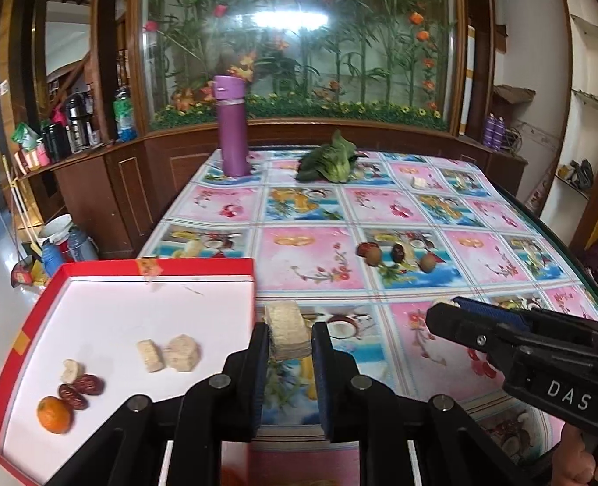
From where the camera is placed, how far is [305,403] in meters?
0.181

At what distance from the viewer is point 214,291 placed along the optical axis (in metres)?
0.265

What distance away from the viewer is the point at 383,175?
588 mm

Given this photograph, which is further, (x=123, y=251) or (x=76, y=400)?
(x=123, y=251)

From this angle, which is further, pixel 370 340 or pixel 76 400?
pixel 370 340

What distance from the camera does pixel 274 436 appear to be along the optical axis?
6.12 inches

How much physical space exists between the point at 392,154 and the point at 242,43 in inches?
39.35

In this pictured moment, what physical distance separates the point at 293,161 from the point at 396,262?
393 mm

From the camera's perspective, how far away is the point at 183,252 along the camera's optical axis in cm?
33.1

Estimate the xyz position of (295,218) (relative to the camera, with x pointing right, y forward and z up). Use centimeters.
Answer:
(-0.5, 41.3, 3.8)

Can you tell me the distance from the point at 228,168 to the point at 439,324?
1.718 ft

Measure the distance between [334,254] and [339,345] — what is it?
0.454 ft

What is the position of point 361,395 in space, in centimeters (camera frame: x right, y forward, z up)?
(1.9, 6.9, -4.5)

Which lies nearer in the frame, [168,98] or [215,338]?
[215,338]

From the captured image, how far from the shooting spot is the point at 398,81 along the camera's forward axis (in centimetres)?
125.6

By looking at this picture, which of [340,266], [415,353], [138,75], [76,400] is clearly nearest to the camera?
[76,400]

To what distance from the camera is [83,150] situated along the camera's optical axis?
113.8 cm

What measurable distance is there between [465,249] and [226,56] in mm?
1340

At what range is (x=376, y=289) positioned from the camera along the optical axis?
29.2cm

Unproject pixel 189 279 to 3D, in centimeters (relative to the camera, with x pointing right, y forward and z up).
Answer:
(-11.8, 27.2, -3.9)

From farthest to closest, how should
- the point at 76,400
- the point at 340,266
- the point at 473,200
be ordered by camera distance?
the point at 473,200
the point at 340,266
the point at 76,400

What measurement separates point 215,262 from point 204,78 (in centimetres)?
129.0

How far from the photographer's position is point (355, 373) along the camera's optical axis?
3.27 inches
